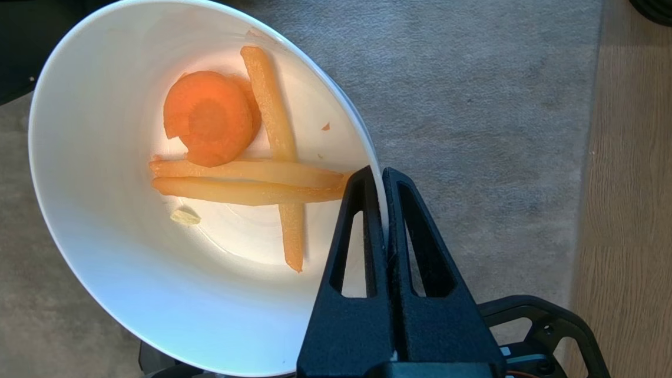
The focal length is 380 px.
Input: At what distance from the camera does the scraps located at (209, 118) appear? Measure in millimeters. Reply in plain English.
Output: The camera sees the scraps located at (209, 118) at a depth of 138 mm.
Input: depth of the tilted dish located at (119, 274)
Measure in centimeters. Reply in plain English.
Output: Measured from the camera, the tilted dish located at (119, 274) is 14.1 cm away.
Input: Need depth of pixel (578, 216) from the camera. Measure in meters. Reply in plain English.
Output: The estimated depth of pixel (578, 216) from the camera is 0.725 m.
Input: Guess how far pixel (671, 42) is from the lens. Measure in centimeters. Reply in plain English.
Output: In camera coordinates, pixel (671, 42) has a depth of 64.0 cm.
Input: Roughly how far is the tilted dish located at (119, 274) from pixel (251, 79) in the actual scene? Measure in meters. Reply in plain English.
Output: The actual distance between the tilted dish located at (119, 274) and pixel (251, 79) is close to 0.086 m.
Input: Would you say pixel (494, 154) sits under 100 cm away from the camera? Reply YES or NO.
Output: YES.
